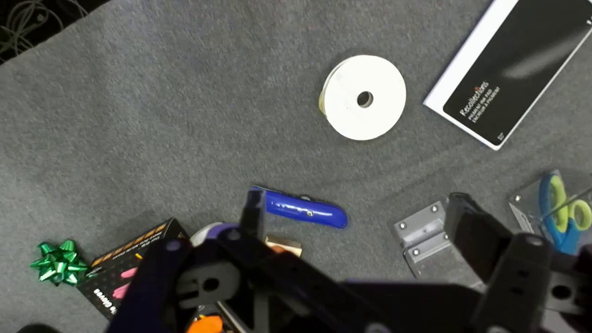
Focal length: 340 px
Query: Ignore everything else; how wide is the white spool at (362, 97)?
Result: 102 millimeters.
Query: From the blue knife at (299, 208), how far is the white spool at (362, 97)?
Result: 170 millimeters.
